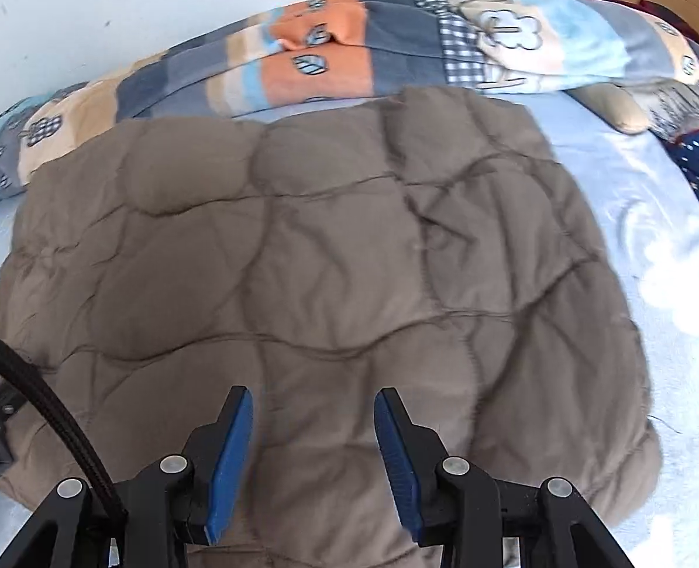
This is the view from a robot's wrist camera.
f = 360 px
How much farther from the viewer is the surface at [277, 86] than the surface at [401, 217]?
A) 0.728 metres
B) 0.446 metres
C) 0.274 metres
C)
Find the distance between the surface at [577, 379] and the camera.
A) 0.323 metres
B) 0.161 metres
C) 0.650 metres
B)
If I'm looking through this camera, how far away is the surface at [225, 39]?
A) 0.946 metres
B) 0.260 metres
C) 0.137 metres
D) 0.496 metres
D)
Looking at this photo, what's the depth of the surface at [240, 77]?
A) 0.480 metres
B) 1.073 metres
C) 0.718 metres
A)
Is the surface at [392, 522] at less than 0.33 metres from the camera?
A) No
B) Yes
B)
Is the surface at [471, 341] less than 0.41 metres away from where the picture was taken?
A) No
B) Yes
B)
